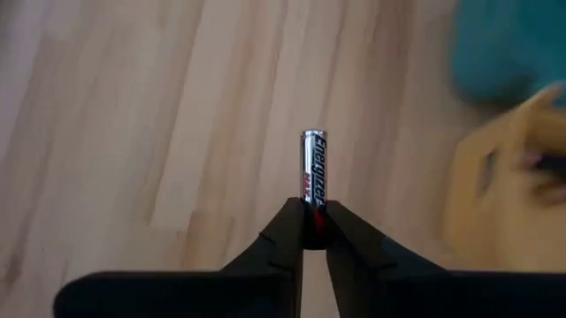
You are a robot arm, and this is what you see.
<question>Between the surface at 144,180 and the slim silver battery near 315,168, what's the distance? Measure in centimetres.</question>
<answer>approx. 12.2 cm</answer>
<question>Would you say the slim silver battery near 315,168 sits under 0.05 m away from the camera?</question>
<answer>no</answer>
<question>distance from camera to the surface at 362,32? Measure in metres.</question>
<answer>approx. 0.202 m</answer>
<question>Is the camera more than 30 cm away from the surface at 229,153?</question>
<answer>no</answer>
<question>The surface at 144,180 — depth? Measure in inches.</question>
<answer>approx. 6.8 in</answer>
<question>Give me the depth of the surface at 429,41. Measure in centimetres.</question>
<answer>approx. 20.6 cm</answer>
